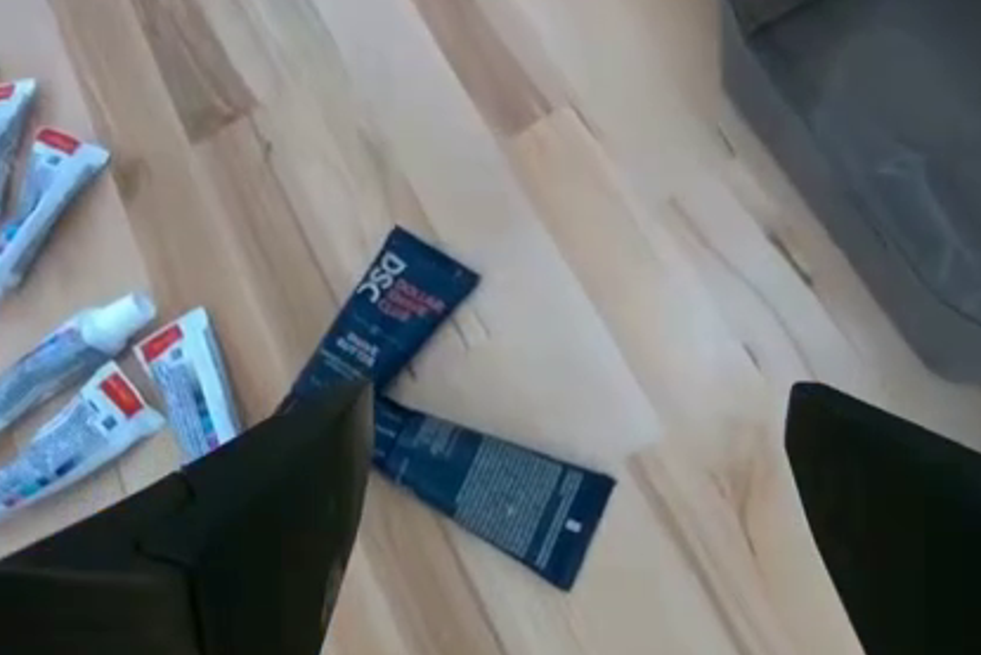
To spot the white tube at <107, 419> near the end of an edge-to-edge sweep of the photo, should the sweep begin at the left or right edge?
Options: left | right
right
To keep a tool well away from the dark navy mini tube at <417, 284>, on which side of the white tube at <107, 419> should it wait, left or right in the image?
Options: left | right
left
